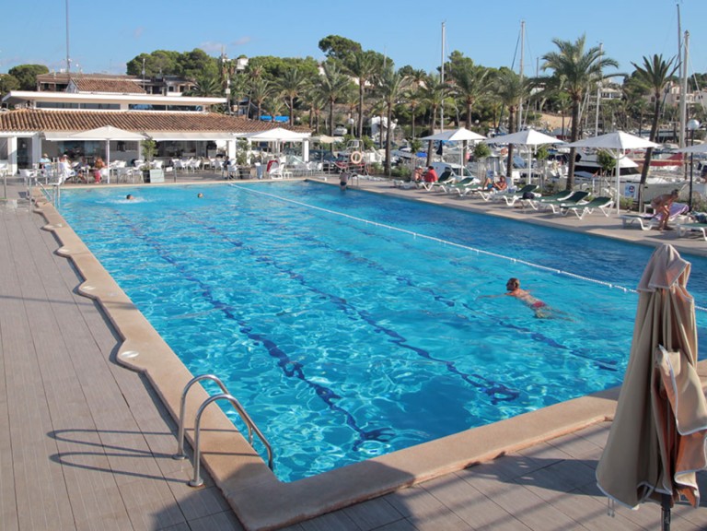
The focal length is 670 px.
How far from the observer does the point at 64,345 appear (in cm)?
736

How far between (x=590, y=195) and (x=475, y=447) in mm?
18354

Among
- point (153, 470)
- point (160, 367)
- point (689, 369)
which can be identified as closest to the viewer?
point (689, 369)

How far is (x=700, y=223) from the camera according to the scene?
598 inches

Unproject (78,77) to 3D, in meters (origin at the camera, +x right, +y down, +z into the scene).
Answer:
(-22.80, -15.54, 55.59)

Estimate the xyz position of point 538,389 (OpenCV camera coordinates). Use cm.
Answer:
(218, 146, 791)

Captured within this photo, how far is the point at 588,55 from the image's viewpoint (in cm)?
2439

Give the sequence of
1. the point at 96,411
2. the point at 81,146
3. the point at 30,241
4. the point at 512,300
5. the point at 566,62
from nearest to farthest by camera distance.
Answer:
the point at 96,411
the point at 512,300
the point at 30,241
the point at 566,62
the point at 81,146

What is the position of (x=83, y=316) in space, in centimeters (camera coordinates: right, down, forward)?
(-343, 65, 851)

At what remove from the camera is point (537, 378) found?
8.22 meters

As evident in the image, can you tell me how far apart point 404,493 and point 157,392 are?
2.69 m

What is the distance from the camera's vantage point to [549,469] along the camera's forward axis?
4816mm

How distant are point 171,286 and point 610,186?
16.1 metres

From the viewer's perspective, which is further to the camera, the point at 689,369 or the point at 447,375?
the point at 447,375

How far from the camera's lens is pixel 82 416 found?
5.55 m

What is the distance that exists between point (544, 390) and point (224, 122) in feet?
104

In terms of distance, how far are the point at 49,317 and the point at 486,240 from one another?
10986 mm

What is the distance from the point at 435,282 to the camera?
12.6 metres

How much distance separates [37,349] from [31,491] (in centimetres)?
315

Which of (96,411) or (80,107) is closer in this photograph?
(96,411)

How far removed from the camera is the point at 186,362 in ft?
28.1

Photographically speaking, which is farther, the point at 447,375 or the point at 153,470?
the point at 447,375

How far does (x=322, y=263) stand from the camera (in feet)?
46.3
